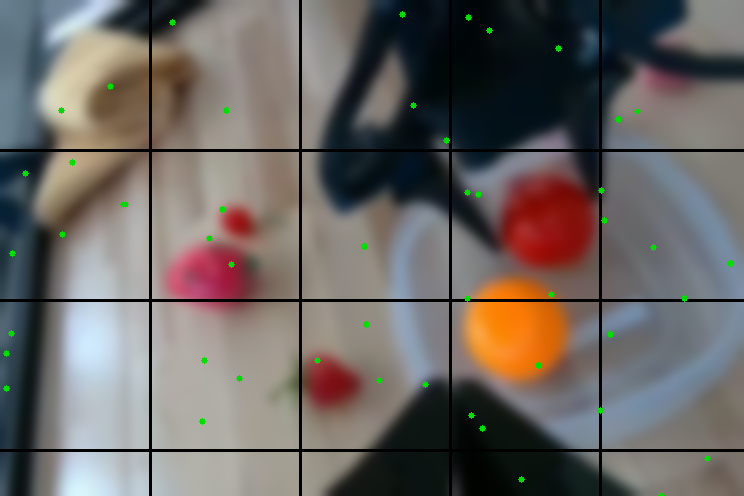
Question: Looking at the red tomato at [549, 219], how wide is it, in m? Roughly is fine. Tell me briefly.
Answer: Around 0.05 metres, I'd say.

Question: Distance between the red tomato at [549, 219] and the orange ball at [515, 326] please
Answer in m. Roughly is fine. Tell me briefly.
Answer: Roughly 0.06 metres in a straight line.

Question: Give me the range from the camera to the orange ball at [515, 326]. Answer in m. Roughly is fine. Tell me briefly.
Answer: Estimated at 0.28 metres.

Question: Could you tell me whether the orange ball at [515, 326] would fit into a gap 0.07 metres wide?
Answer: yes

